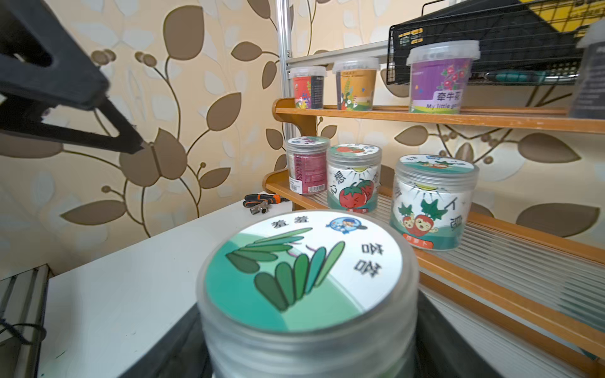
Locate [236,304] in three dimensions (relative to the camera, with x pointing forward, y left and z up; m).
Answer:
(0.066, 0.022, -0.035)

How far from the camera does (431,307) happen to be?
8.1 cm

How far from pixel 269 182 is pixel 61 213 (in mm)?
484

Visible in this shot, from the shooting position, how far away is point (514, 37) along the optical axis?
0.273 metres

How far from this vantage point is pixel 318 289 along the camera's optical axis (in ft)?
0.225

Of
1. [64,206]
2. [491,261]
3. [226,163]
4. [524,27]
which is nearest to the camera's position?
[491,261]

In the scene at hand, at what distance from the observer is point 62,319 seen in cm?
36.6

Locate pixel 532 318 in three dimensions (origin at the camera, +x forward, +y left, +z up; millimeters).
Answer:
(173, -184, -103)

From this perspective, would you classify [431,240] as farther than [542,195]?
No

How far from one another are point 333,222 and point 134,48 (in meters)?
0.666

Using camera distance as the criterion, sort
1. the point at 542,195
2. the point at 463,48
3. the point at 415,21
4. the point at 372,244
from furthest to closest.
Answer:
the point at 542,195, the point at 415,21, the point at 463,48, the point at 372,244

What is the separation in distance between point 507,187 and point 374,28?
470 millimetres

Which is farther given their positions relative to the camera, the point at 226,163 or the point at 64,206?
the point at 226,163

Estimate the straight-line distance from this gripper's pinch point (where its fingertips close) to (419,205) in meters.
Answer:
0.184

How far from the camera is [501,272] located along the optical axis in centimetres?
22.2

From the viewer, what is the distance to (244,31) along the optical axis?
679mm

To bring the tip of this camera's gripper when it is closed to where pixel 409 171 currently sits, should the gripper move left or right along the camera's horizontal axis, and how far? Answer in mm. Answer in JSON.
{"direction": "right", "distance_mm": 111}

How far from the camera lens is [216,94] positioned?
65.9 centimetres

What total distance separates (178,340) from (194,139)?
67.7 cm

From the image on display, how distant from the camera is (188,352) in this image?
6.8 cm

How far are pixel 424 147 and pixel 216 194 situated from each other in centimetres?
66.0

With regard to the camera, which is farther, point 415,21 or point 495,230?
point 415,21

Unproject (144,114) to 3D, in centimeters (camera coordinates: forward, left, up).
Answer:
(54.2, 42.0, 16.9)

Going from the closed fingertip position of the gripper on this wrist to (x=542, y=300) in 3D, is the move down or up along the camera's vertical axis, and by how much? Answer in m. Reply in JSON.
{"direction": "down", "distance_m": 0.047}

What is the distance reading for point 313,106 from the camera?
38.4 centimetres

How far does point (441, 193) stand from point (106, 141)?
306 millimetres

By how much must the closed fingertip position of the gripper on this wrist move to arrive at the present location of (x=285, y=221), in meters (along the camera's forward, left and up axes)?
(0.012, 0.011, 0.033)
